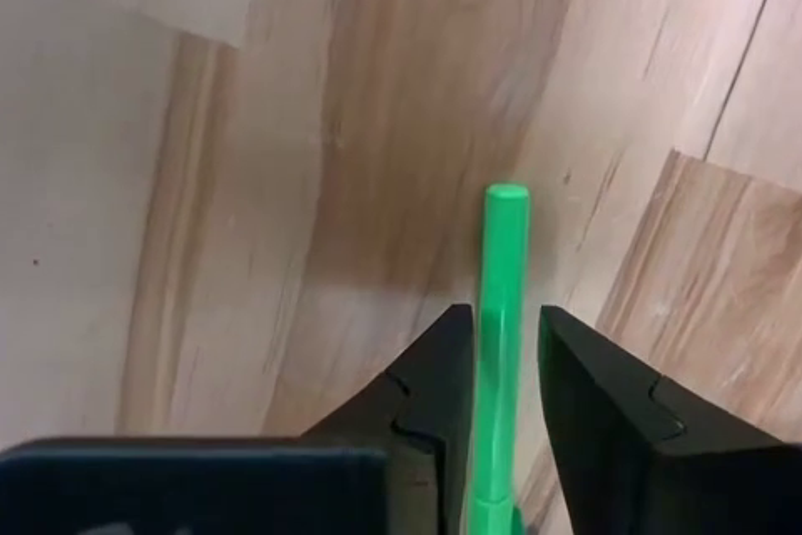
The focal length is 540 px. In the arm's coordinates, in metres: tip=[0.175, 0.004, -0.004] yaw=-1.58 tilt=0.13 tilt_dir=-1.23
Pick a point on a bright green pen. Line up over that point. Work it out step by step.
Bright green pen: at (503, 268)
Where the gripper would land: (507, 315)
Gap right in the image ≈ -0.001 m
Gap up in the image ≈ 0.010 m
Image right, in the arm's axes = (cos(yaw), sin(yaw)) = (cos(-1.58), sin(-1.58)) = (-0.009, -1.000)
Image up, in the arm's axes = (-sin(yaw), cos(yaw)) = (1.000, -0.009)
Move = gap right × image right + gap up × image up = -0.001 × (-0.009, -1.000) + 0.010 × (1.000, -0.009) = (0.010, 0.001) m
Goal = tip + move = (0.175, 0.004) + (0.010, 0.001) = (0.185, 0.005) m
Length of the move = √(0.010² + 0.001²) = 0.010 m
Lined up before the move (within 0.02 m)? 0.010 < 0.02, so yes
